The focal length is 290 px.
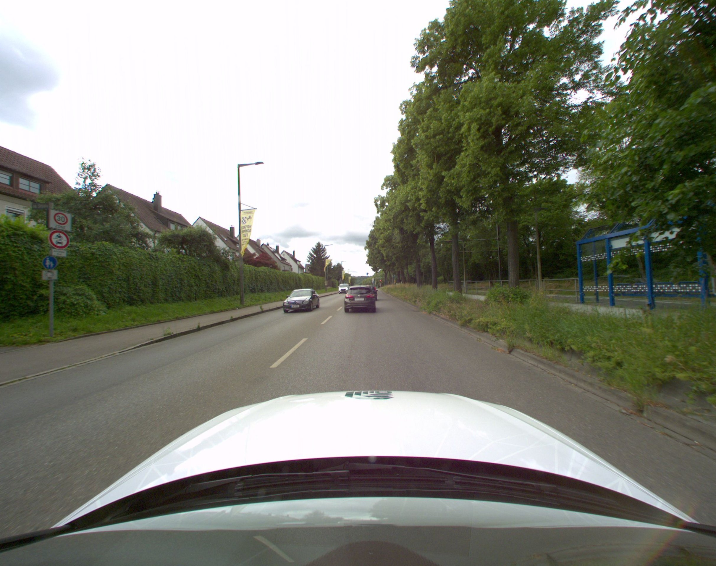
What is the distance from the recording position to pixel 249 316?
16.6 metres

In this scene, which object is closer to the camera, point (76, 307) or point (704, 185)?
point (704, 185)

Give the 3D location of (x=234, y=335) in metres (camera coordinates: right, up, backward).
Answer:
(-4.19, -1.77, -9.96)

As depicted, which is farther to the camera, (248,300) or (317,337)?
(248,300)

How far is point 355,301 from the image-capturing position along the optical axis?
50.6ft

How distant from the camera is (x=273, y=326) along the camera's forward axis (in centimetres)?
1192

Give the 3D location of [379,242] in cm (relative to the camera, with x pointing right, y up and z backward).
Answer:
(263, 475, -3384)

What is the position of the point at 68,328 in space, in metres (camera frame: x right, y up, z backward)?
(-9.77, -1.53, -9.97)

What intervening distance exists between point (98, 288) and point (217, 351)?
9.10 metres

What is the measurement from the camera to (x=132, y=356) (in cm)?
752

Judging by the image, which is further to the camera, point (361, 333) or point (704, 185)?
point (361, 333)

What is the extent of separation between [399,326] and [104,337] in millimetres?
9940

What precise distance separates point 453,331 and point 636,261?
73.4 ft

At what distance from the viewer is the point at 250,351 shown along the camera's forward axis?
23.7 ft

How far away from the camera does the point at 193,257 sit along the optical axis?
20.3m

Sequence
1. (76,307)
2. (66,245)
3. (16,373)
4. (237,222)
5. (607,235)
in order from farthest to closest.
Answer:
(237,222)
(76,307)
(66,245)
(607,235)
(16,373)

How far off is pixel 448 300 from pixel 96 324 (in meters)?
14.4

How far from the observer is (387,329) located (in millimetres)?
9874

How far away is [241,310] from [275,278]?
1632 cm

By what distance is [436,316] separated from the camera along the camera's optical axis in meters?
13.3

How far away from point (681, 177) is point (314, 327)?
33.1ft

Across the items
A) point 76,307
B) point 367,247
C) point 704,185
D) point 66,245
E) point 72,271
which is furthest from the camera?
point 367,247

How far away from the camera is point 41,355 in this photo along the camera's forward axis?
24.6 feet
